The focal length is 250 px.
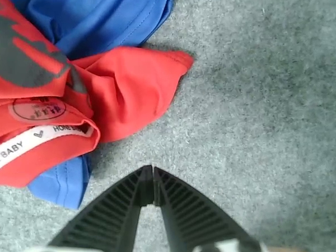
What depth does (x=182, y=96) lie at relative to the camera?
21.0 centimetres

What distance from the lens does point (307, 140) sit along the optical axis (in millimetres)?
201

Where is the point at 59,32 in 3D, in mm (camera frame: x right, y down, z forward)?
(-89, -76, 207)

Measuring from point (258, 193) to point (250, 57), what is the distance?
0.111 metres

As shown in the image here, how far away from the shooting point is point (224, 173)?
0.213 metres

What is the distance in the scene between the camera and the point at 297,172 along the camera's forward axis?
0.674 feet

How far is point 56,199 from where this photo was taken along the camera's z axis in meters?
0.186

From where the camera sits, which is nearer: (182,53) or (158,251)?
(182,53)

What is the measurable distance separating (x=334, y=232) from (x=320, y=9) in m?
0.177

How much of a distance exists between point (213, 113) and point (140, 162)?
0.076 metres

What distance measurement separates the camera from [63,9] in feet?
0.673

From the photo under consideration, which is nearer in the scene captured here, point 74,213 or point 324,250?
point 324,250

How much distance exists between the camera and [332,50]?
7.49 inches

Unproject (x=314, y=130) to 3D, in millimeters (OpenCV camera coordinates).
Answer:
(116, 4, 199)

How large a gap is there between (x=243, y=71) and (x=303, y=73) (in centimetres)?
4.5

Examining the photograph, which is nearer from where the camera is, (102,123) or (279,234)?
(102,123)

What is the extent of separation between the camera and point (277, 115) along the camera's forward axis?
0.202 meters
